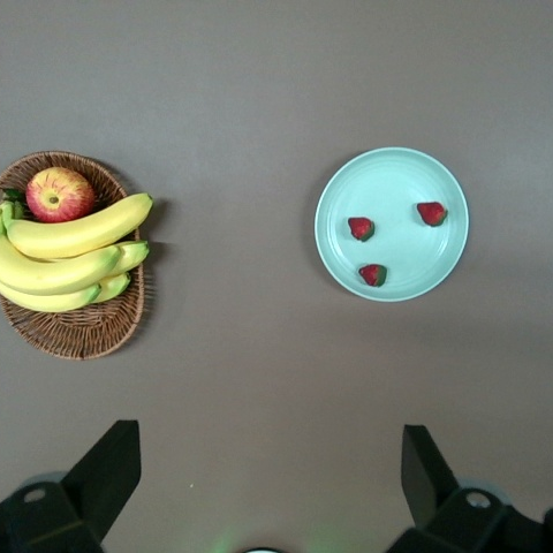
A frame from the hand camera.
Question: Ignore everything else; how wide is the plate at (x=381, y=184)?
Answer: 0.198 m.

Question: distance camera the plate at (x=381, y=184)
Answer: 0.587 m.

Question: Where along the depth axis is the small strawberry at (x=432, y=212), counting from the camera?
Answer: 0.570 m.

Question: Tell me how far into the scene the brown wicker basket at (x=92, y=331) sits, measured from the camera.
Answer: 0.625 m.

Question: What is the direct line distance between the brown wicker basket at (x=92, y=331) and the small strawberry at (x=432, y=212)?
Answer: 0.490 m.

